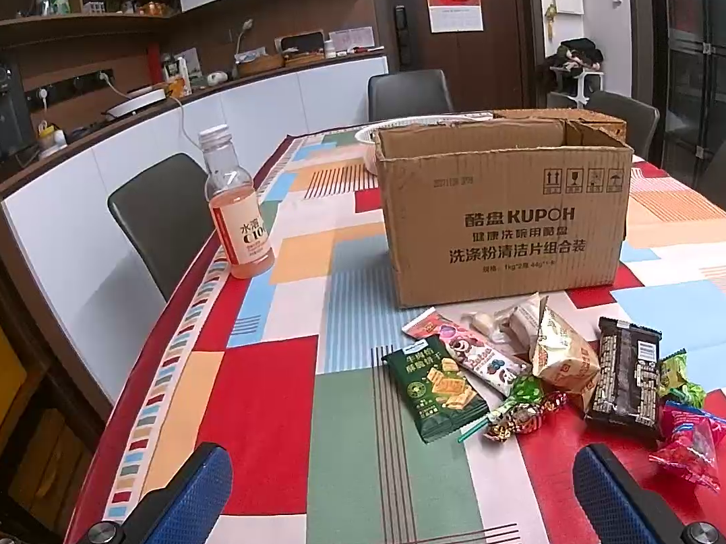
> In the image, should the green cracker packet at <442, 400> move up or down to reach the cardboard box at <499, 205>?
up
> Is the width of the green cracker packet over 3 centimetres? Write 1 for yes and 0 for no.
1
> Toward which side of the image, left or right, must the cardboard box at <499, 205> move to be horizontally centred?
left
